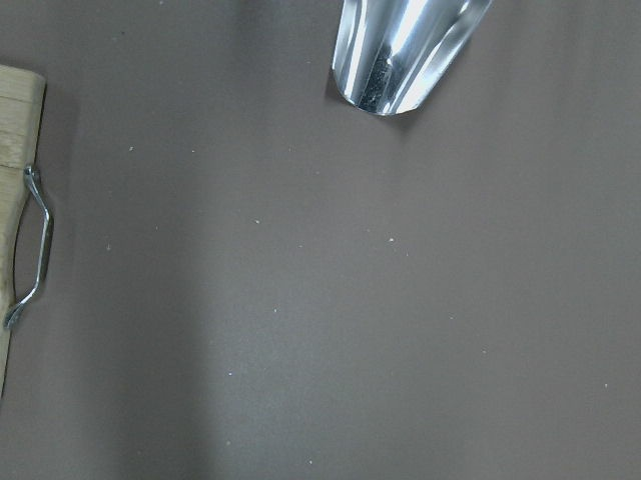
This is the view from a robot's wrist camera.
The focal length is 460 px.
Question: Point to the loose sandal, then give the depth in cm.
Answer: Not in view

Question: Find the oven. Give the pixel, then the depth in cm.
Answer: Oven not found

